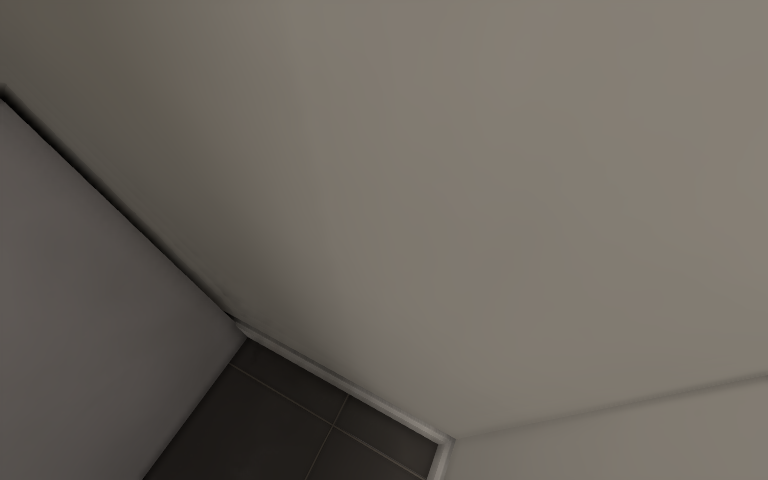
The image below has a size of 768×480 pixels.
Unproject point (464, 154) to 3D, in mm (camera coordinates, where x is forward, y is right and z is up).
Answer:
(116, 29, 31)

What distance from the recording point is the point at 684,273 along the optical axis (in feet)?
0.367

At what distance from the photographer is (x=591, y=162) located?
9.7cm

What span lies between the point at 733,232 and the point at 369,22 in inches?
4.88

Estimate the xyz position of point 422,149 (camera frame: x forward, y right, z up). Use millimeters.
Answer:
(123, 15, 35)

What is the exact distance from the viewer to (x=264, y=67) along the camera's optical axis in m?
0.128

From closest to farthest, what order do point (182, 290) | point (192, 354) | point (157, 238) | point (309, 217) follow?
point (309, 217) < point (157, 238) < point (182, 290) < point (192, 354)

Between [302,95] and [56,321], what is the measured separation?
476mm

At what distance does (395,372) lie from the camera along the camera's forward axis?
1.411ft

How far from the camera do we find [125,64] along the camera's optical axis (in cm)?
17.1

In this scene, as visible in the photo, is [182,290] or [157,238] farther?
[182,290]

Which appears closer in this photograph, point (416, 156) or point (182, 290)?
point (416, 156)

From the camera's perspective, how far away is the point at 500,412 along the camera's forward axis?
0.346 meters

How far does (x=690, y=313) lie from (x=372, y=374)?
45.5cm

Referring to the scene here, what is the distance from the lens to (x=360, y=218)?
0.591 feet

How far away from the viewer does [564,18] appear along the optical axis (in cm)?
7.5

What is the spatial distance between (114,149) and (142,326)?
0.353 meters

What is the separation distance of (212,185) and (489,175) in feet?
0.678

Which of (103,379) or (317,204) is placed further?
(103,379)

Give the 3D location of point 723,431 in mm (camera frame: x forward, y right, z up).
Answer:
(138, 146, -82)

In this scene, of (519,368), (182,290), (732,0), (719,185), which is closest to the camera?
(732,0)

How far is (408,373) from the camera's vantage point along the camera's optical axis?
40.1 cm

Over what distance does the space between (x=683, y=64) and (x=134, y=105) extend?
26.2 cm
